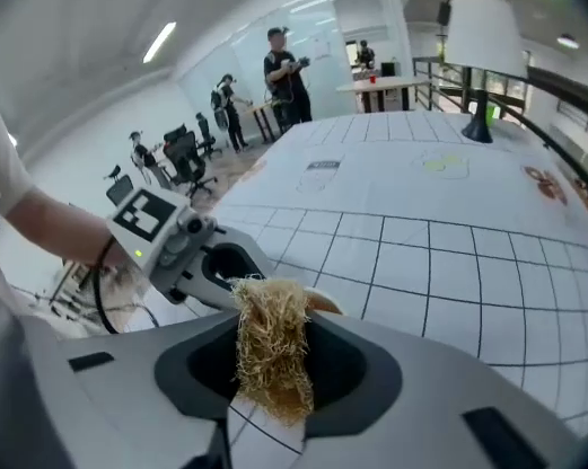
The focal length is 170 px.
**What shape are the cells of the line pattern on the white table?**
Squares or rectangles

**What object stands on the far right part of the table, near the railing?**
It is a table lamp with a white shade and a dark base.

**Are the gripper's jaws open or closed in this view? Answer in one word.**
Closed

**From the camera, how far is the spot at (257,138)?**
386.2 centimeters

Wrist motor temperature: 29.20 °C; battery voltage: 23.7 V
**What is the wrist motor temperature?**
29.20 °C

